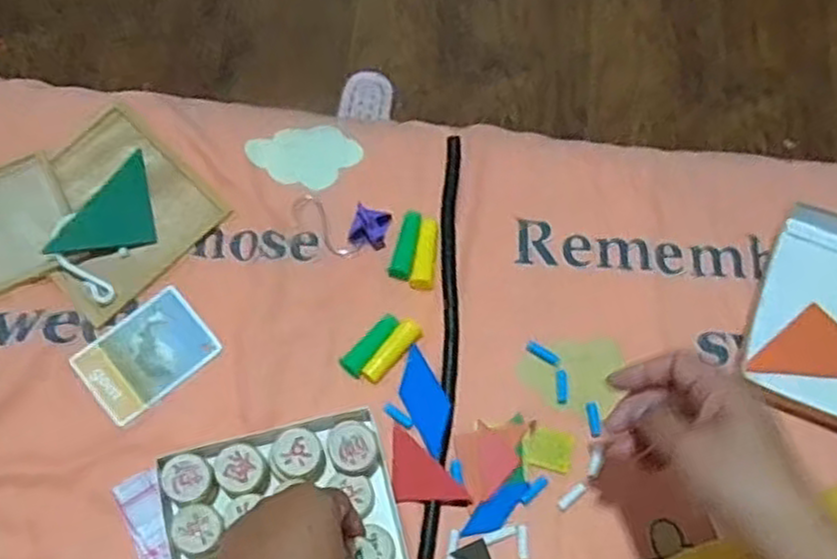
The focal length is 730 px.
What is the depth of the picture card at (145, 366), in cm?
58.0
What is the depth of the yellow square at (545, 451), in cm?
56.8
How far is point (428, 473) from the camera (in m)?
0.548
